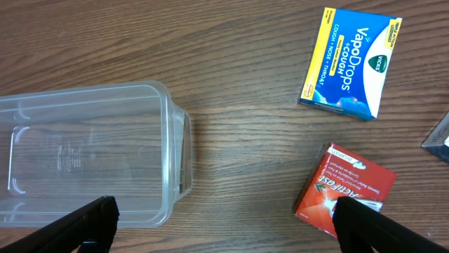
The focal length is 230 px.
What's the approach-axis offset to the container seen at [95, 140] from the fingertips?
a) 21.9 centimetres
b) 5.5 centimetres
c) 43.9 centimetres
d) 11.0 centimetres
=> a
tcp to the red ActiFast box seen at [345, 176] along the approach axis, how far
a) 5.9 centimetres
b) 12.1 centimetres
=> b
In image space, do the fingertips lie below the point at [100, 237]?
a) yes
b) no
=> b
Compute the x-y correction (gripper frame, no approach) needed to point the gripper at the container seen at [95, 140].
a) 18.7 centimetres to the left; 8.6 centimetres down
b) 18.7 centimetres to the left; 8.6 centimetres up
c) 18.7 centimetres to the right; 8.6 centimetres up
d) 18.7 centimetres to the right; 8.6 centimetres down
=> a
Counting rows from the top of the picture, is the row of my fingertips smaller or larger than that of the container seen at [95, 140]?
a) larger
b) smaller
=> a
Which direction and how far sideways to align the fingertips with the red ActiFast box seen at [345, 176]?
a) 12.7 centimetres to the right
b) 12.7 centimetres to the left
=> a
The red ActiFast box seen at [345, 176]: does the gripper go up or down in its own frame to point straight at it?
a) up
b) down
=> b
